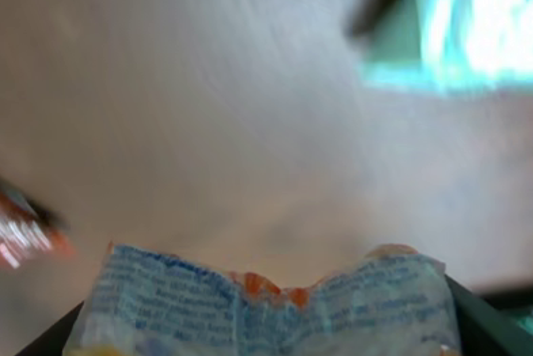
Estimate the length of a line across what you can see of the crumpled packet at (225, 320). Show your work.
Real span ~ 6.1 cm
Opposite edges: (77, 320), (456, 320)
Span in the image = 456 - 77 = 379 px
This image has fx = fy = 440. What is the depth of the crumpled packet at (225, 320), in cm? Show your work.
Distance from the camera = focal length * real span / span in the image = 440 * 6.1 / 379 = 7.1 cm
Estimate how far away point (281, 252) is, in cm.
27.1
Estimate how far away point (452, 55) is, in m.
0.12
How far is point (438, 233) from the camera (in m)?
0.26
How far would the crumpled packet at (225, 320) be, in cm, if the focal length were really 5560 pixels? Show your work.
Distance from the camera = focal length * real span / span in the image = 5560 * 6.1 / 379 = 89.5 cm
